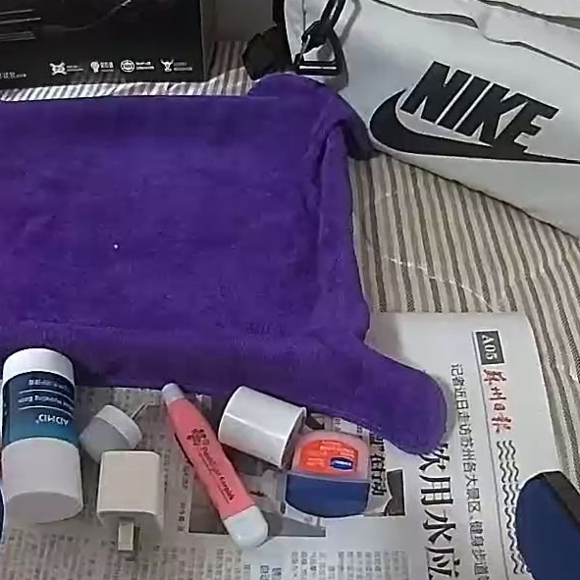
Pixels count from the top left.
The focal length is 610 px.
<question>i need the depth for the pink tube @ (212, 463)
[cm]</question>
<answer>25.6cm</answer>
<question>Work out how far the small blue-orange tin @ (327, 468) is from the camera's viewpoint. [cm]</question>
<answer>24.6cm</answer>
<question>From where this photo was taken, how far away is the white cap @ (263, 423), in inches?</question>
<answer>10.0in</answer>
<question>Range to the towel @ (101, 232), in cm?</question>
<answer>35.9cm</answer>
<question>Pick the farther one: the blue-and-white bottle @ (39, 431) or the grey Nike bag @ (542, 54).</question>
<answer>the grey Nike bag</answer>
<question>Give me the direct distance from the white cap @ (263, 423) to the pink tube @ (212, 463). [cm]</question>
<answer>2.9cm</answer>
